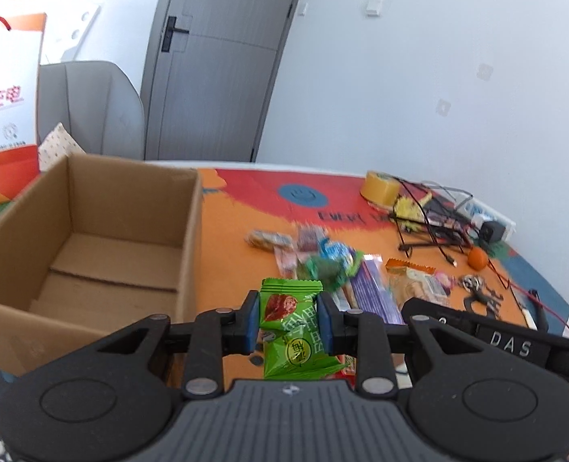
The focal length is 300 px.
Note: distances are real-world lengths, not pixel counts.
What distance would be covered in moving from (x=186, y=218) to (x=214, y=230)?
3.13 inches

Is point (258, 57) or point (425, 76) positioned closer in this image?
point (425, 76)

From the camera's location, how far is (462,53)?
0.722 metres

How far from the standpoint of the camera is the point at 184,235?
0.318m

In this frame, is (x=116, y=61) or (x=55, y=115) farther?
(x=116, y=61)

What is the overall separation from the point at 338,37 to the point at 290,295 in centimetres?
153.5

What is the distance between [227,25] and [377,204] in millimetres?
1629

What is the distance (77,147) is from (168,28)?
1.190 metres

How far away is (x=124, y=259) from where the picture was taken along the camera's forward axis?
284mm

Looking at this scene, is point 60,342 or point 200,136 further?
point 200,136

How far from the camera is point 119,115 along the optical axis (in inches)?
30.68

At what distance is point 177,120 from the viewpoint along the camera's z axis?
1766 mm

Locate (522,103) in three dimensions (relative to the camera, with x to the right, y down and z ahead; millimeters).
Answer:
(663, -356, 584)

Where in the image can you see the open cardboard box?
[132, 199]

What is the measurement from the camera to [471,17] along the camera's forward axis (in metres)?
0.649

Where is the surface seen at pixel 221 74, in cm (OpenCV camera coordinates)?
(-40.5, -100.4, 171.0)

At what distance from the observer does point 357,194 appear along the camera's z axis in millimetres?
627

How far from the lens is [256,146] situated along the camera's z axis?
7.003 ft
